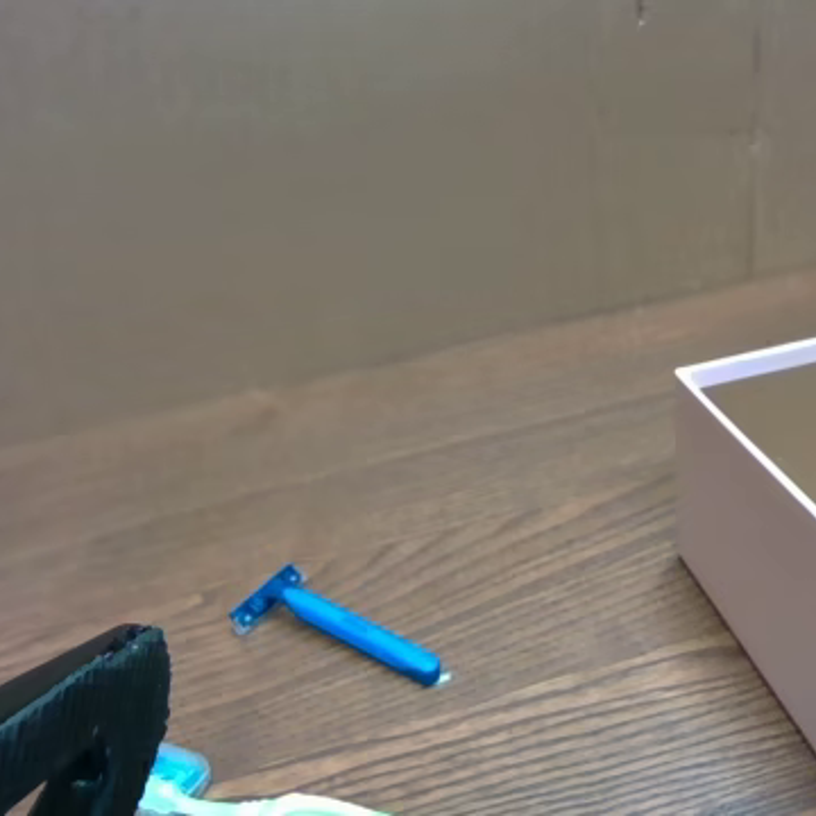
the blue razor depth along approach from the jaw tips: 189 millimeters.
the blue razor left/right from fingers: 82 millimeters to the left.
